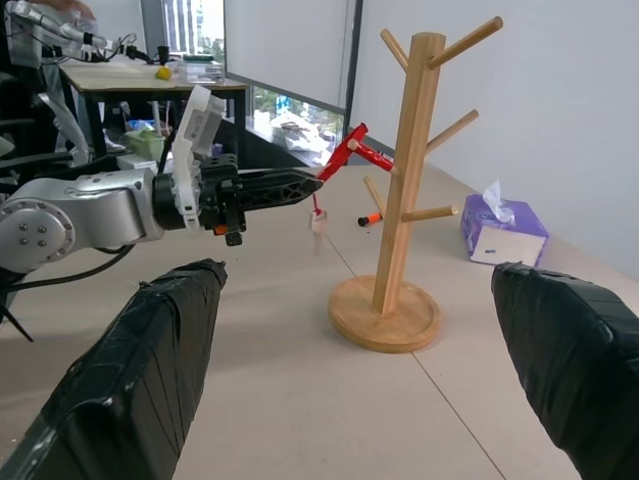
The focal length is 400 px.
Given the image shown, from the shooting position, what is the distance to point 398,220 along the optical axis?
15.40 inches

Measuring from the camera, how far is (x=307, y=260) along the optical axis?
54.1 cm

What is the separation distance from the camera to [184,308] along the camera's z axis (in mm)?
77

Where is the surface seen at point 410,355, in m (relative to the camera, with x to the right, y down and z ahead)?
(0.092, 0.117, 0.406)

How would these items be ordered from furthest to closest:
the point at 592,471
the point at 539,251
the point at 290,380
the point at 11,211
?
the point at 539,251
the point at 290,380
the point at 11,211
the point at 592,471

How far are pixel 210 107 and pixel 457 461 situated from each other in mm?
336

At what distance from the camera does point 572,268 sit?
0.574m

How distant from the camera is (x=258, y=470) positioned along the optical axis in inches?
11.46

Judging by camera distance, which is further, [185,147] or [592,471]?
[185,147]

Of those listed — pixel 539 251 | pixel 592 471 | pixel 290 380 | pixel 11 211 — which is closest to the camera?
pixel 592 471

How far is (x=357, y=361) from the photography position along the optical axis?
1.296ft

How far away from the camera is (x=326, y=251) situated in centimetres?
56.6

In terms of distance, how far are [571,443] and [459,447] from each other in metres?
0.287

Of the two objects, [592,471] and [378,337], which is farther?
[378,337]

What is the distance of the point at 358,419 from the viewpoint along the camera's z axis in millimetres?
336

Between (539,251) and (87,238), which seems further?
(539,251)

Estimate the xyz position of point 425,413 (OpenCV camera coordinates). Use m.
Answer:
(0.091, 0.149, 0.346)

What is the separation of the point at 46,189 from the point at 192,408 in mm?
293

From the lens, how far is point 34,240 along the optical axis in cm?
29.4

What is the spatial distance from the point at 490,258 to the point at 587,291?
53.8 centimetres

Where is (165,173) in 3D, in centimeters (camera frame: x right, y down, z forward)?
(-14.0, -6.1, 36.6)

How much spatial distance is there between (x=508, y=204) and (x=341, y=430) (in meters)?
0.460

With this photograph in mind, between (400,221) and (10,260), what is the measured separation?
32.7 centimetres
